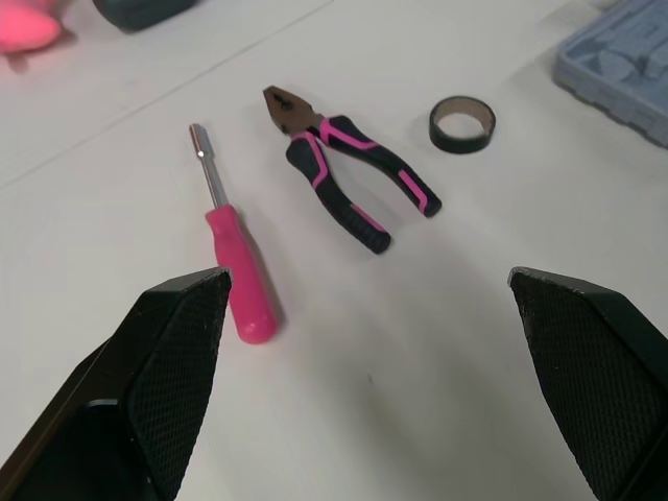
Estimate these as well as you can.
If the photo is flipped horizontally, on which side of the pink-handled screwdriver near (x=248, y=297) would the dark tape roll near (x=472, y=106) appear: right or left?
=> Left.
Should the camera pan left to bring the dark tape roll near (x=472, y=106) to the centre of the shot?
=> No.
